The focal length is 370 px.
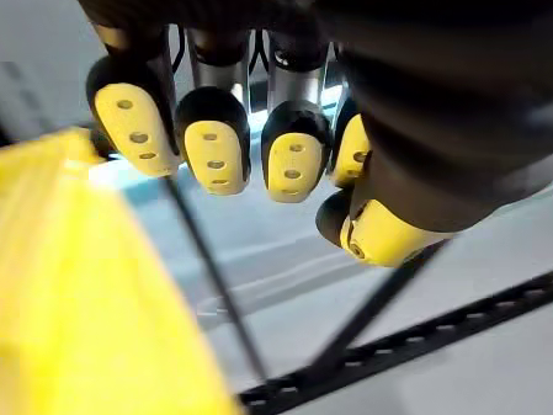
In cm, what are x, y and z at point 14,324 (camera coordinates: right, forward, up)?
(-10.5, 15.9, -4.7)

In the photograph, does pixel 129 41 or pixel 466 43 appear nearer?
pixel 466 43

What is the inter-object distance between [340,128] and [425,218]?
0.163 ft

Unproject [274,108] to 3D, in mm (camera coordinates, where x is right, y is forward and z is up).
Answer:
(-1, 123, 32)

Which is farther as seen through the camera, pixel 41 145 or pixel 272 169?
pixel 41 145

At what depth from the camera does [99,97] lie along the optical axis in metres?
0.100

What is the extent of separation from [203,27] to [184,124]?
35 millimetres

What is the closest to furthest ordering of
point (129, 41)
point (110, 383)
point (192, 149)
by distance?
point (129, 41)
point (192, 149)
point (110, 383)

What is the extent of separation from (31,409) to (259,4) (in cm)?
14.4

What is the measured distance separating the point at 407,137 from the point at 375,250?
0.048m

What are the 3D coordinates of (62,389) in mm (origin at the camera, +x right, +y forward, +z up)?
(-81, 147, -69)

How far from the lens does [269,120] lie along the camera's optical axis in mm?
119

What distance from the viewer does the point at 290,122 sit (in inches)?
4.54

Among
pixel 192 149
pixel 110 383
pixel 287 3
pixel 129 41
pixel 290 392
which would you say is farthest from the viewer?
pixel 290 392

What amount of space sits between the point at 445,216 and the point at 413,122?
0.025 meters

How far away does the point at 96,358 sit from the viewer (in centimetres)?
17.6

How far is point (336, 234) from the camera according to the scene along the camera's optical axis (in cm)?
12.7

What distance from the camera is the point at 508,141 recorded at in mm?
48

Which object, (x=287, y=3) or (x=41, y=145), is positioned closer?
(x=287, y=3)

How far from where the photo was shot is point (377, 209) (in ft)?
0.292

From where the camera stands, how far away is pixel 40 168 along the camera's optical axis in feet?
0.935

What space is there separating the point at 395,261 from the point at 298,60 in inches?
2.61

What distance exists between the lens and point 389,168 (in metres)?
0.071
